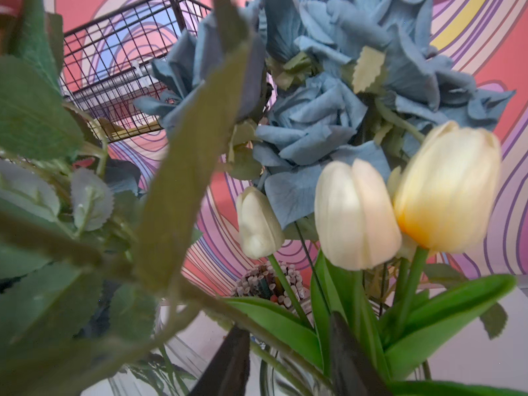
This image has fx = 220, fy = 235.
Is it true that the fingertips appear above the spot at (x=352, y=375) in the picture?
yes
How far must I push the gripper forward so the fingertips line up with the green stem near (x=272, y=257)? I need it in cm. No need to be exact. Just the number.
6
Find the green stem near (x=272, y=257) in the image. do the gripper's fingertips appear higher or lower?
lower
